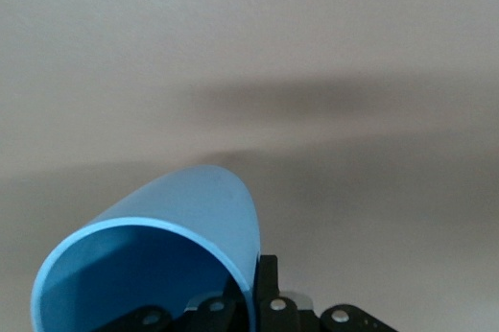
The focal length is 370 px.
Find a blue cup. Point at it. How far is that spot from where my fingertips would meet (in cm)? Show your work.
Where the fingertips would meet: pixel (255, 277), depth ≈ 16.4 cm
Blue cup: pixel (167, 247), depth ≈ 21.8 cm
Forward = object depth − fingertip depth = 21.8 − 16.4 = 5.4 cm
Right of the fingertips ≈ -5.5 cm
Down from the fingertips ≈ 0.3 cm
Distance = √(forward² + right² + down²) = √(5.4² + (-5.5)² + 0.3²) = 7.7 cm
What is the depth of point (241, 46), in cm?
25.6
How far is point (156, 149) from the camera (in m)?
0.273
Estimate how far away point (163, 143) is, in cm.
27.2
